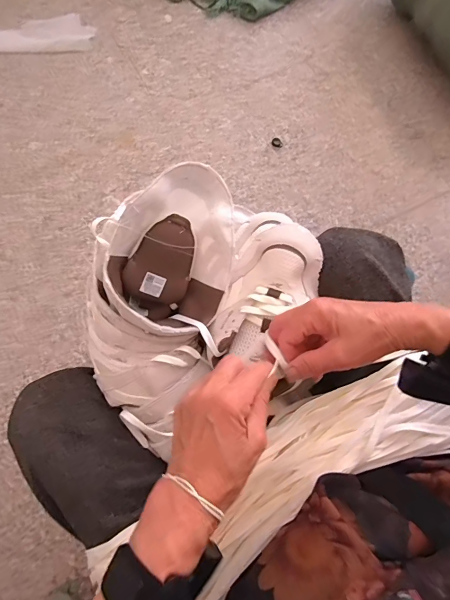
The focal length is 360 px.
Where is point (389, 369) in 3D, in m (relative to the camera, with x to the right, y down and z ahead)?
(0.182, 0.075, 0.406)

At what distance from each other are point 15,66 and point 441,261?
1.375m

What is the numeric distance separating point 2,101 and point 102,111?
0.318 metres

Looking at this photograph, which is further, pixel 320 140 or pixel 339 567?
pixel 320 140

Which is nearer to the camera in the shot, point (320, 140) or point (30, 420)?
point (30, 420)

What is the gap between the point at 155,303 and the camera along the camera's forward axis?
47.4 centimetres

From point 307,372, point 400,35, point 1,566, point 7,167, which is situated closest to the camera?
point 307,372

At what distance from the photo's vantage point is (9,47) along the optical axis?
1.118m

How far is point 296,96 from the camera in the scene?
105.3cm

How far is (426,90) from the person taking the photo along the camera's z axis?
105.6 cm

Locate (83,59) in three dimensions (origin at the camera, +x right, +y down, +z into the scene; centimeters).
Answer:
(-44.4, -75.8, 108.7)

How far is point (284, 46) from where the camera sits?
1106mm

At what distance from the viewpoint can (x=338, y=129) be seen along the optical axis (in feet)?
3.320

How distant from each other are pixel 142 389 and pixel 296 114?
0.949 m

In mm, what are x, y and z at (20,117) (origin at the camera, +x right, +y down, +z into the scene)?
(-609, -544, 1038)

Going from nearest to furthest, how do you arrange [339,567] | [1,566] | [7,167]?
1. [339,567]
2. [1,566]
3. [7,167]

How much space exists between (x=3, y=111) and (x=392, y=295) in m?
1.199

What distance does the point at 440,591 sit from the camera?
0.220m

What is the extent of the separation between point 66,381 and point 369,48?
50.82 inches

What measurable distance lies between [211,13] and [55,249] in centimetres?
94.4

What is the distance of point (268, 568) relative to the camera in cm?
30.7

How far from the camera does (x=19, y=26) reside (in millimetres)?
1156

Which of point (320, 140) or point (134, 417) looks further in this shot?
point (320, 140)
